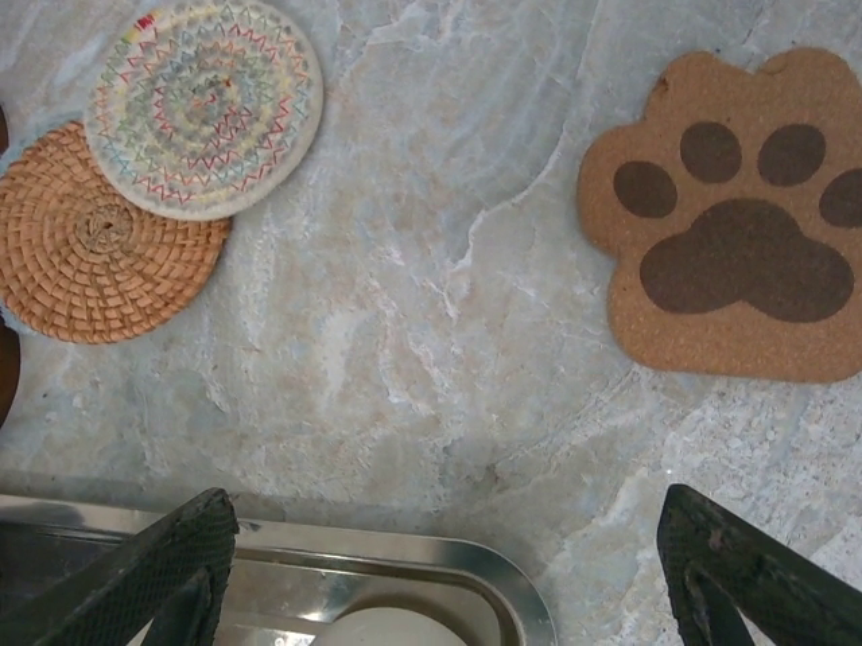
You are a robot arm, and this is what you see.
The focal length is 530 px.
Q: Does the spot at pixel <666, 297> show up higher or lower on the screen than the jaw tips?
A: The spot at pixel <666, 297> is higher in the image.
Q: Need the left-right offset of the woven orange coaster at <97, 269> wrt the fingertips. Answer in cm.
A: Estimate: 15cm left.
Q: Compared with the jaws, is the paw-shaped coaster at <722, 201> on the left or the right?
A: It's right for the paw-shaped coaster at <722, 201>.
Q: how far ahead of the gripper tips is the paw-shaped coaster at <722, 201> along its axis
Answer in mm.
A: Around 119mm forward.
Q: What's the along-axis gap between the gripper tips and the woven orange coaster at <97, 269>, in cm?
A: The woven orange coaster at <97, 269>: 14cm.
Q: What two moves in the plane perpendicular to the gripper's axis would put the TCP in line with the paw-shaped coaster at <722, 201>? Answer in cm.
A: You'd move 10cm right and 3cm up.
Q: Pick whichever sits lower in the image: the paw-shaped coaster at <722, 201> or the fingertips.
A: In the image, the fingertips appear lower than the paw-shaped coaster at <722, 201>.
